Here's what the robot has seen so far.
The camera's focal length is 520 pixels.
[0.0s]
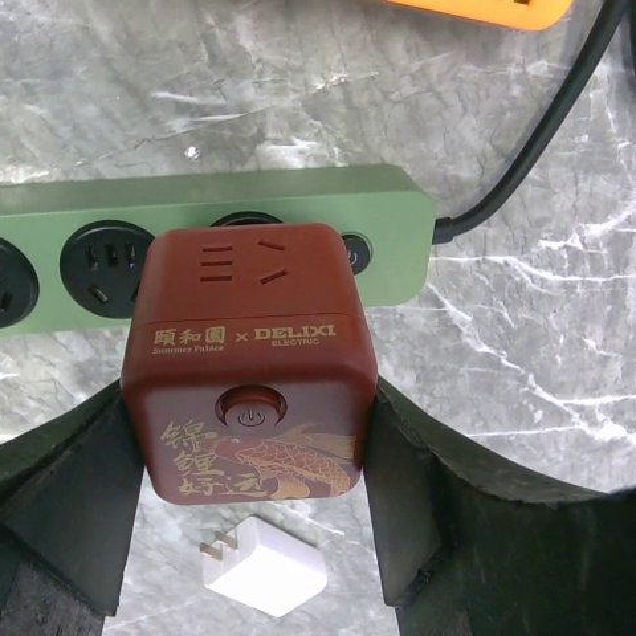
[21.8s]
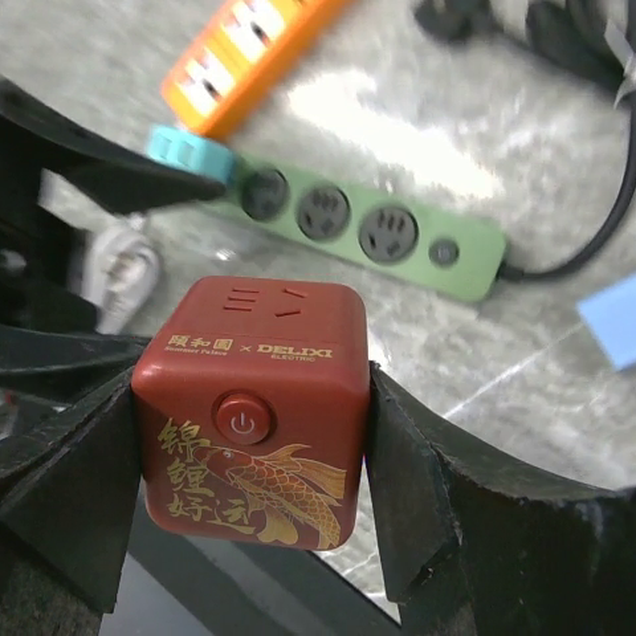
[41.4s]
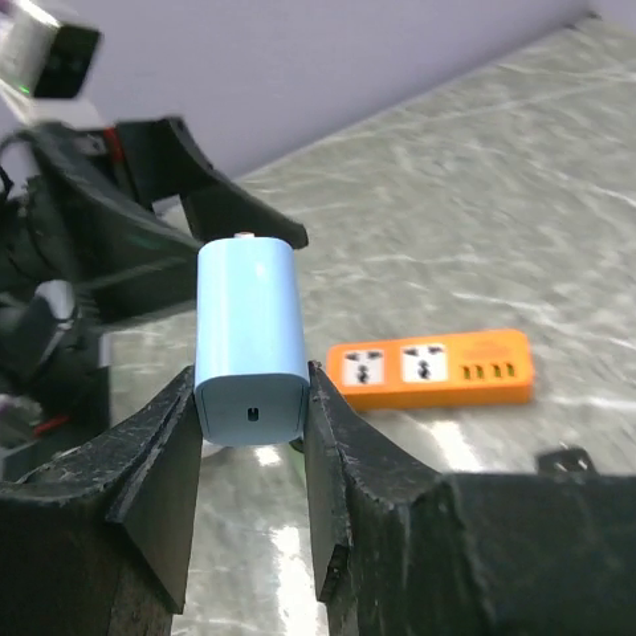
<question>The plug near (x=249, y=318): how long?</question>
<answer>About 5.7 cm.</answer>
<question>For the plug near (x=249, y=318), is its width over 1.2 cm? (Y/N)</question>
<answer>Y.</answer>
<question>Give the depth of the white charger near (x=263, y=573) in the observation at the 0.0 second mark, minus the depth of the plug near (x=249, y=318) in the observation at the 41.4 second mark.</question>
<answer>16.6 cm.</answer>
